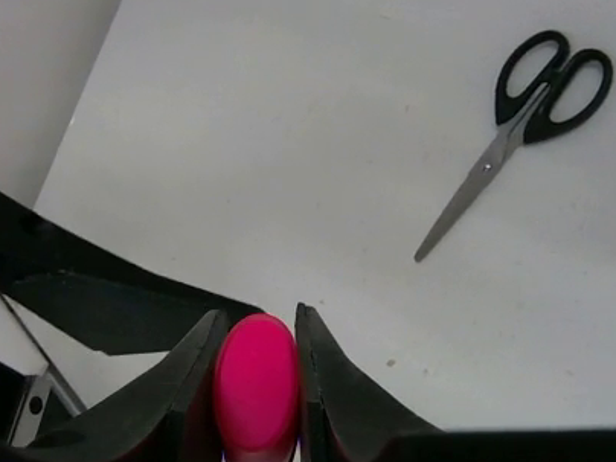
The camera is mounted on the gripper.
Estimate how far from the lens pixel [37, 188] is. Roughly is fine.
About 765 mm
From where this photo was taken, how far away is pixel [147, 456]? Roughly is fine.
About 62 mm
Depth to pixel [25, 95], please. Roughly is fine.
About 715 mm
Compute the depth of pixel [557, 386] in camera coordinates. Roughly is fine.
About 319 mm
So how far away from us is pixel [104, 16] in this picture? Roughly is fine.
About 741 mm
